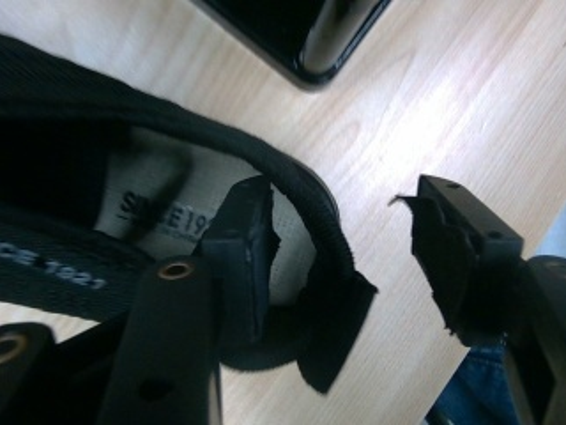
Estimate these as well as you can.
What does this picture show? It shows a wrist or hand-held gripper reaching into the heel end of a dark shoe on a light wood-look surface, with a glossy black object nearby and a bit of blue fabric at the edge.
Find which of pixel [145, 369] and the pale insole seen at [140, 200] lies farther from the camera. The pale insole seen at [140, 200] lies farther out.
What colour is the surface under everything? Light wood brown
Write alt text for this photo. A black gripper with one finger inside a dark shoe on a wooden surface.
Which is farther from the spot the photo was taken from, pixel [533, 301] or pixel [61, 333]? Pixel [61, 333] lies farther out.
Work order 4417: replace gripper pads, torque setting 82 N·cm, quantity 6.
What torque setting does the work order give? 82 N·cm
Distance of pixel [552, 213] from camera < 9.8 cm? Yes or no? No.
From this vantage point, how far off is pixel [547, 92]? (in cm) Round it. Depth: 20 cm.
